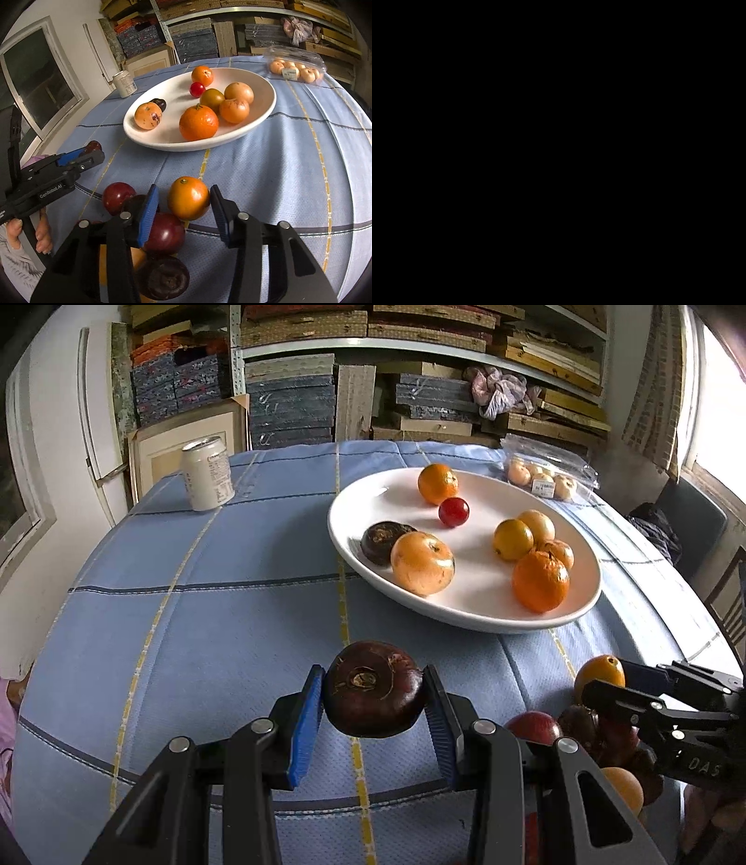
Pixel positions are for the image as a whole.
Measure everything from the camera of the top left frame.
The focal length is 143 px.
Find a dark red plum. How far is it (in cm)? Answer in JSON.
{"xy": [165, 234], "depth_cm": 9.1}
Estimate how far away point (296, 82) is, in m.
0.23
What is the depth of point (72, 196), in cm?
19.2
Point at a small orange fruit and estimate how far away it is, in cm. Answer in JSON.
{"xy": [189, 198], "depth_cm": 9.9}
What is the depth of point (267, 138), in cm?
15.8
